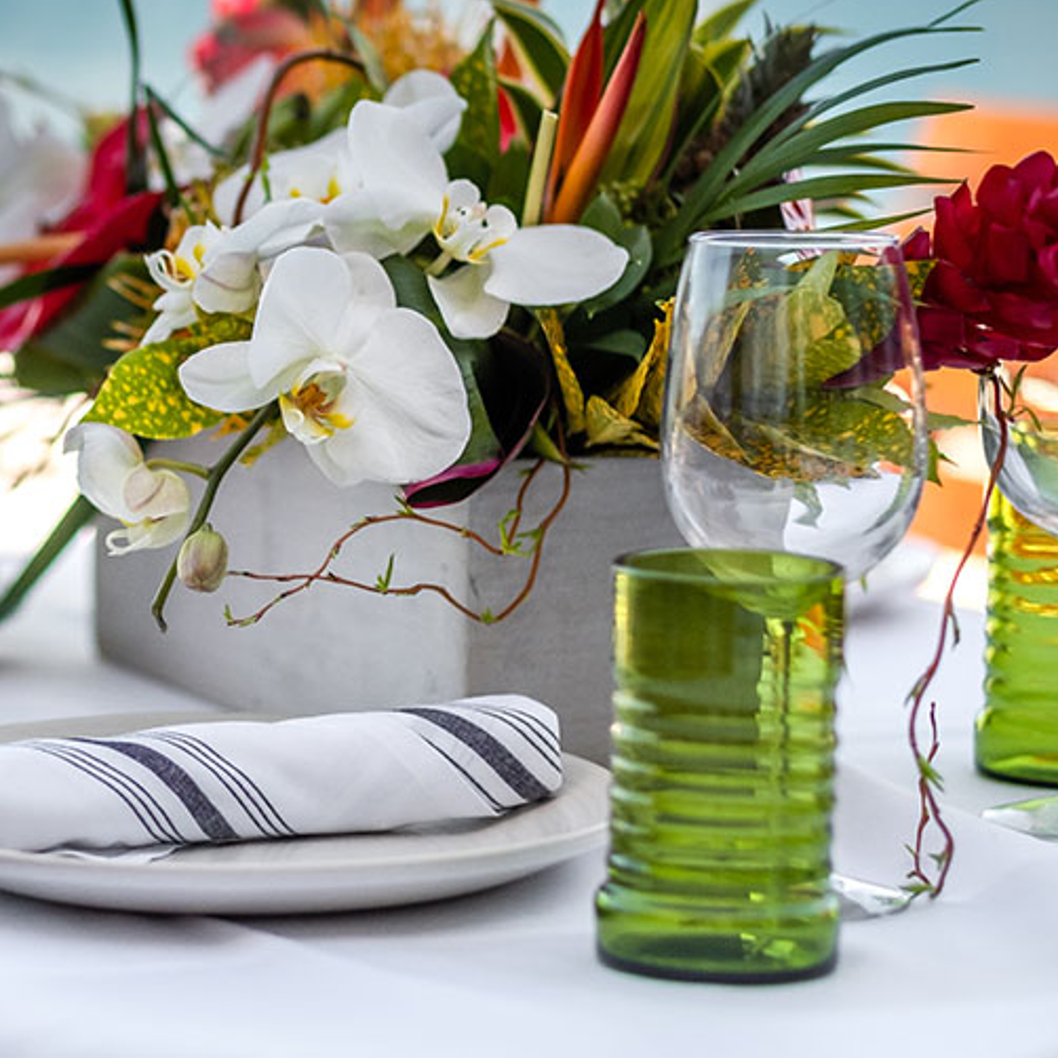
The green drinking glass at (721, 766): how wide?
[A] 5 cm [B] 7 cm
B
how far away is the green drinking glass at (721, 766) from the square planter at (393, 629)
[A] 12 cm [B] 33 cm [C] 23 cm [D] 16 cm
B
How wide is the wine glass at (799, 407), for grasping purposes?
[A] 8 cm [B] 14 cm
A
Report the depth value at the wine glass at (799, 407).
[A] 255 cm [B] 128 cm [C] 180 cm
B
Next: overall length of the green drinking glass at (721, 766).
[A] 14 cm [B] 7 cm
A
